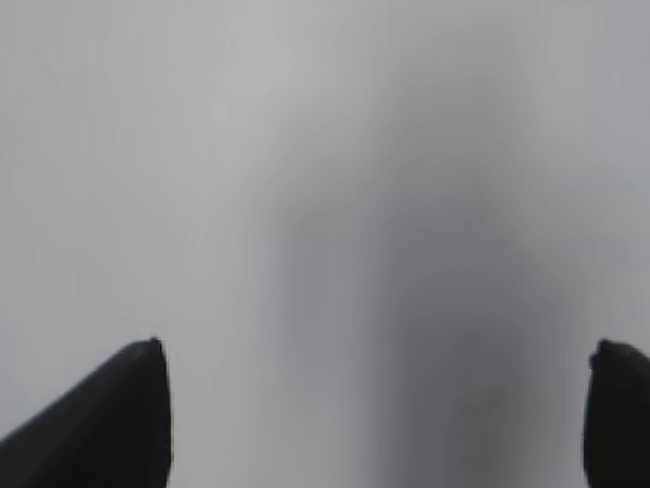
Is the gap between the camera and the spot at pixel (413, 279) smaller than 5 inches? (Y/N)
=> N
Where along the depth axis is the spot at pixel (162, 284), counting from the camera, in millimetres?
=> Maybe 299 millimetres.
